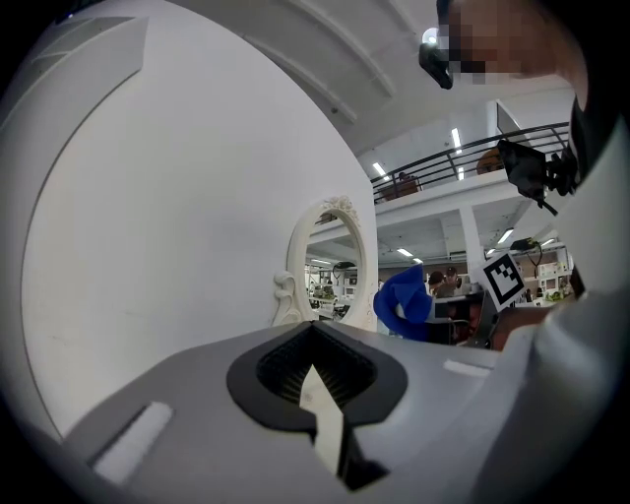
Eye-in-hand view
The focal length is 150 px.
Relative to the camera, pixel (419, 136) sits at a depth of 298.3 cm.
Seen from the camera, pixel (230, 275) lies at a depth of 41.5 cm.
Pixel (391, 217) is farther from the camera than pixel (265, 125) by 224.6 cm.
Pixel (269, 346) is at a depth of 7.2 cm.
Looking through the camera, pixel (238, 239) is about 44.3 cm away.
